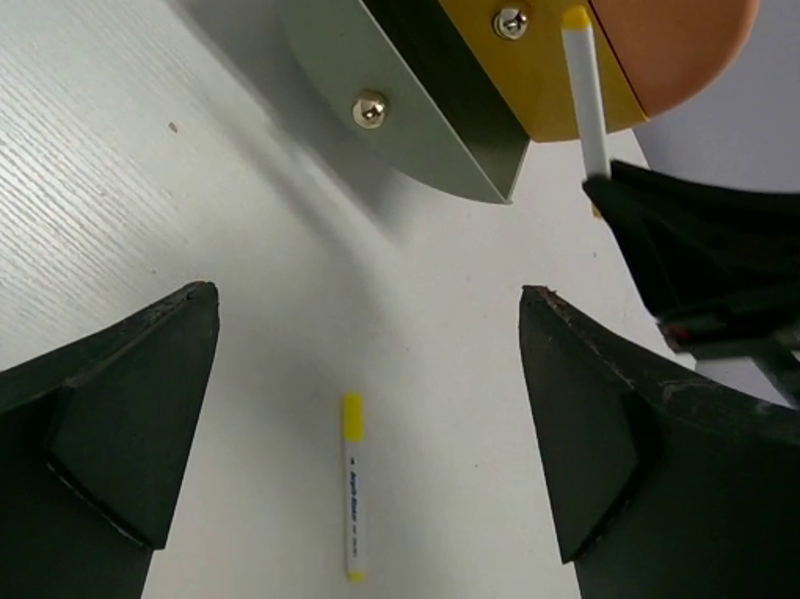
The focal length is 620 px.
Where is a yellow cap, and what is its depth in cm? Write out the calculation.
Pixel: (353, 410)
Edges: (352, 392), (352, 441)
Span in pixels = 441 - 392 = 49 px
True span ≈ 3.2 cm
Distance from the camera = focal length * true span / span in pixels = 620 * 3.2 / 49 = 40.5 cm
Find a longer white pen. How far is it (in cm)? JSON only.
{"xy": [579, 38], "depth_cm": 26.4}
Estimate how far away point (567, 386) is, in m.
0.11
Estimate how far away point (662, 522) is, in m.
0.07
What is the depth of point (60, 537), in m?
0.08
